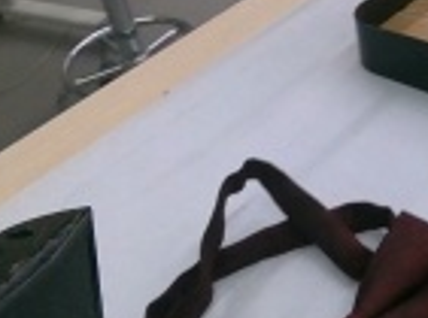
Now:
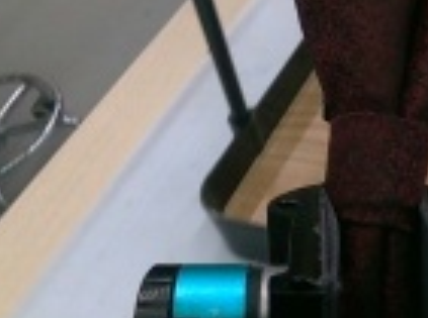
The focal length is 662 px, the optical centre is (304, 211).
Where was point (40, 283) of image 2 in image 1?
[214, 65]
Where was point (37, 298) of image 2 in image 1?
[210, 72]
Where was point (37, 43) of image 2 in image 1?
[194, 3]
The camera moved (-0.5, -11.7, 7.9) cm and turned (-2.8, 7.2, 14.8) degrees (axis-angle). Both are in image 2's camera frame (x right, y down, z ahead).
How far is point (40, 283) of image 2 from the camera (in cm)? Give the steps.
Same point in image 1: (214, 65)
Lens distortion: small
With the camera's turn undone = (214, 65) rotated by (2.8, -7.2, -14.8) degrees = (86, 66)
Parallax in y = 66 - 283 = -217 px
Pixels from centre = 66 - 211 = -145 px
Depth = (focal length * move down - pixels from centre * move ahead) / parallax = (662 * (-11.7) - (-145) * 7.9) / (-217) = (-7745.4 - (-1145.5)) / (-217) = -6599.9 / (-217) = 30.4 cm
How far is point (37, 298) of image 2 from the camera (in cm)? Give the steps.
Same point in image 1: (210, 72)
Lens distortion: small
With the camera's turn undone = (210, 72) rotated by (2.8, -7.2, -14.8) degrees = (84, 74)
Parallax in y = 74 - 298 = -224 px
Pixels from centre = 74 - 211 = -137 px
Depth = (focal length * move down - pixels from centre * move ahead) / parallax = (662 * (-11.7) - (-137) * 7.9) / (-224) = (-7745.4 - (-1082.3)) / (-224) = -6663.1 / (-224) = 29.7 cm
